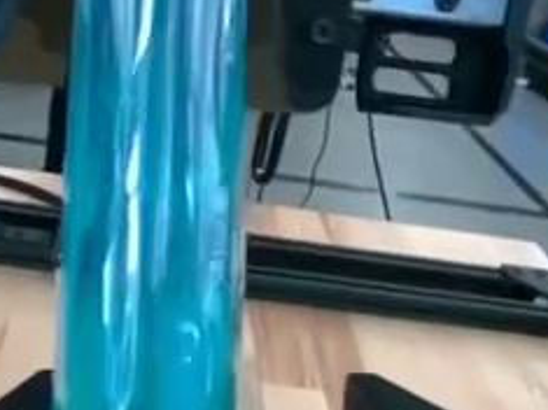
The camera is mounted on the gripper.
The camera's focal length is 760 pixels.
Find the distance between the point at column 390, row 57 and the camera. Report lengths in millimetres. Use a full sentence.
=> The point at column 390, row 57 lies at roughly 203 mm from the camera.
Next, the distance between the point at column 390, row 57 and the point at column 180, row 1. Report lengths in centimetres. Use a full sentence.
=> The vector from the point at column 390, row 57 to the point at column 180, row 1 has a length of 12.3 cm.
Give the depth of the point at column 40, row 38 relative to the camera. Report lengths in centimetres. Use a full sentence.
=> Seen from the camera, the point at column 40, row 38 lies at a depth of 14.4 cm.
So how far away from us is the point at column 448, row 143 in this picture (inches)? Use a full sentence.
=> The point at column 448, row 143 appears at a camera distance of 154.2 in.
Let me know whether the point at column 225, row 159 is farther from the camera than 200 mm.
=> no
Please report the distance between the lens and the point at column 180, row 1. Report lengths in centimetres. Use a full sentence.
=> Along the camera's viewing axis, the point at column 180, row 1 is 8.7 cm out.
